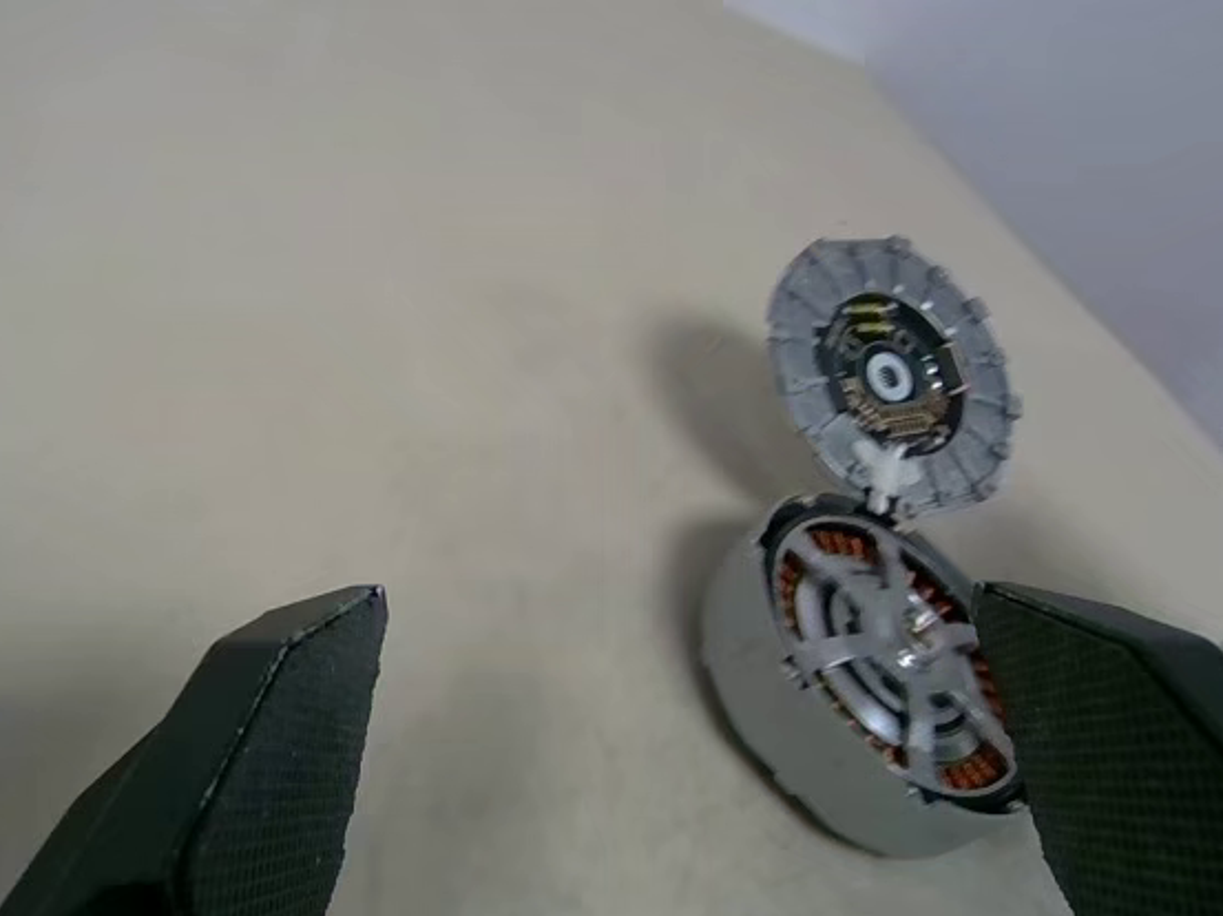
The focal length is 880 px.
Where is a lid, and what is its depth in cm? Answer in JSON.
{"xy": [887, 363], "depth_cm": 24.8}
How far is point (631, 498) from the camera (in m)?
0.218
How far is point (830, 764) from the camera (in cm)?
17.4
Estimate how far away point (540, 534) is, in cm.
19.5
